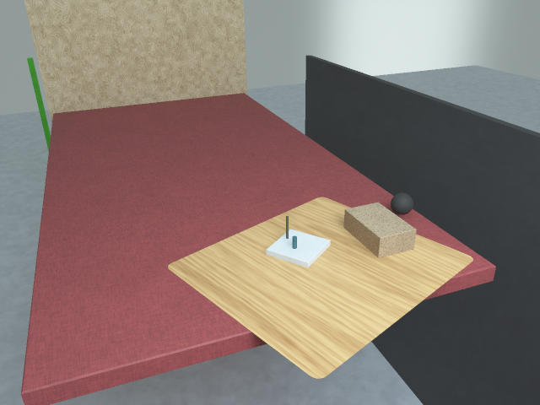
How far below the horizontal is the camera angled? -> about 26°
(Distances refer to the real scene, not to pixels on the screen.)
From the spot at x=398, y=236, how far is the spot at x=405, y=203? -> about 12.6 centimetres
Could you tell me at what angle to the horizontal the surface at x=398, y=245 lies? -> about 90°
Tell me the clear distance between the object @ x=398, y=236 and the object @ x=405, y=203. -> about 3.6 centimetres
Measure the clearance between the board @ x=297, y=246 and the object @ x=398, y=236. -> about 4.8 centimetres
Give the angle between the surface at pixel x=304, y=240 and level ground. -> about 0°
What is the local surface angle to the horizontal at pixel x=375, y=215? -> about 0°
